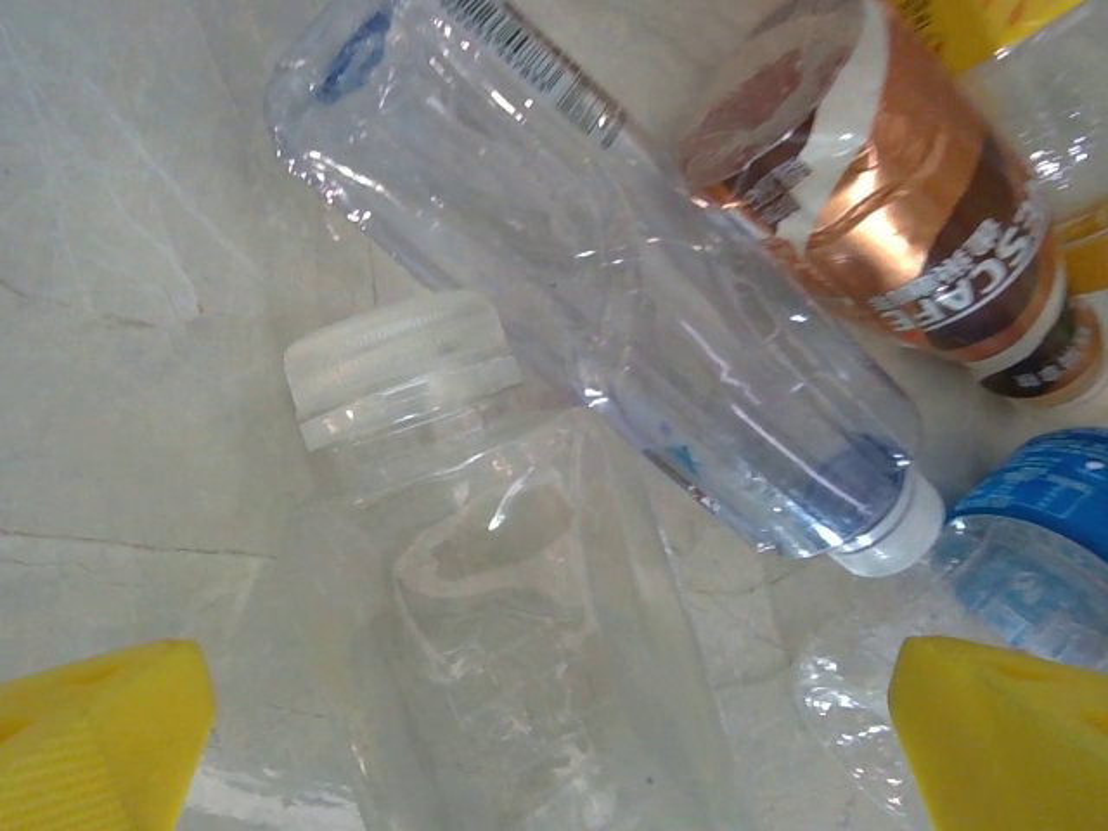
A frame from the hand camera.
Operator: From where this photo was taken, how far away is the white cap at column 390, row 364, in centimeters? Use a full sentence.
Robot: The distance between the lens and the white cap at column 390, row 364 is 11 centimeters.
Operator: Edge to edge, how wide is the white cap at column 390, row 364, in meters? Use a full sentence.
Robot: For the white cap at column 390, row 364, the width is 0.02 meters.
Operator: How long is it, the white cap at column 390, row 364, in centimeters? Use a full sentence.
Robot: The object referred to as the white cap at column 390, row 364 is roughly 4 centimeters long.
